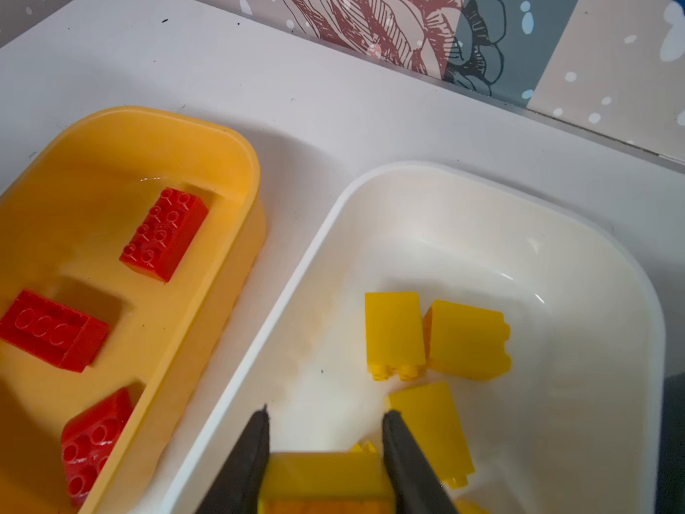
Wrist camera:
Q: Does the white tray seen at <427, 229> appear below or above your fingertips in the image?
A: Above.
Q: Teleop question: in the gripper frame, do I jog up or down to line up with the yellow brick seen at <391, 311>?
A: Down.
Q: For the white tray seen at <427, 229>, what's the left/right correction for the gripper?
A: Right: 7 cm.
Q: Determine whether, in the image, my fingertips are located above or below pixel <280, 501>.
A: Above.
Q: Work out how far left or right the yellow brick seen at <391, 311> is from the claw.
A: Right: 4 cm.
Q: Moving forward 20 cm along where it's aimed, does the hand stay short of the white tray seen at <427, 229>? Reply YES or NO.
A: NO.
